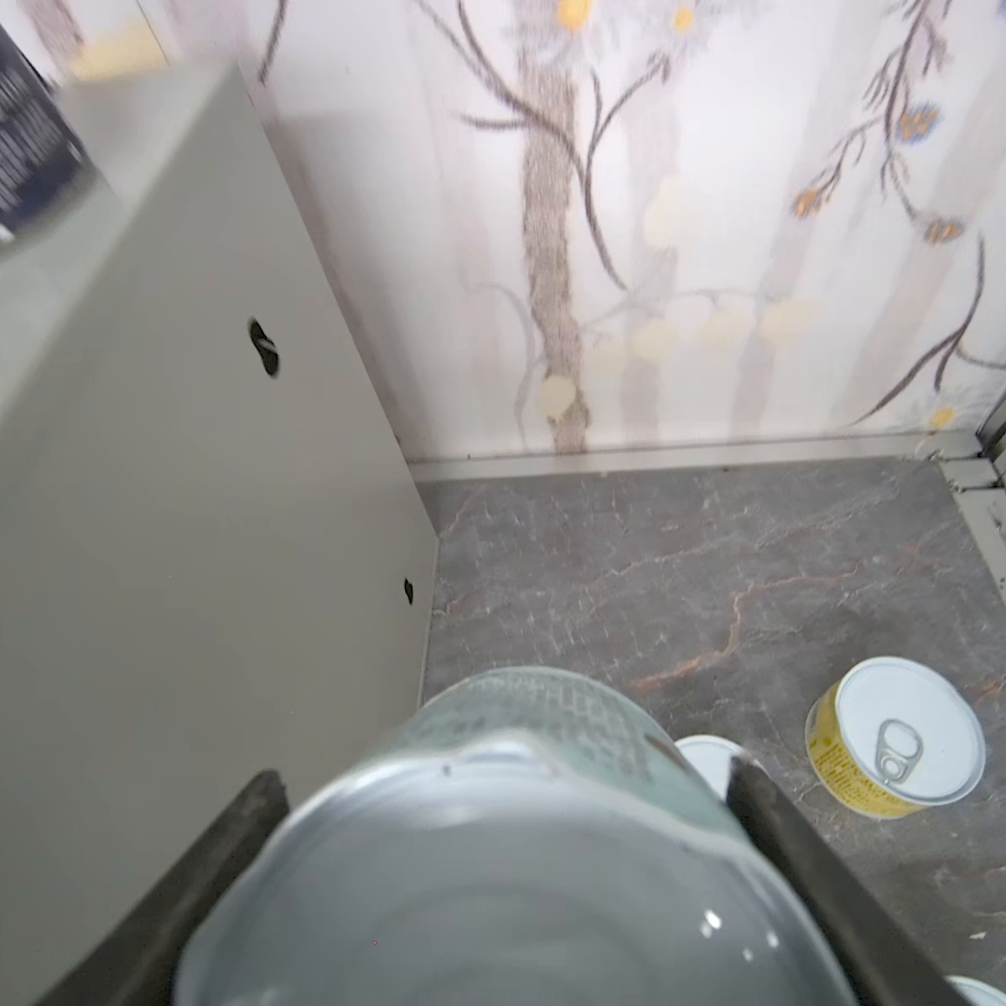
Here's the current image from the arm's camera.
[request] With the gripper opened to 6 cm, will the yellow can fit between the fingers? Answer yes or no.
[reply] No.
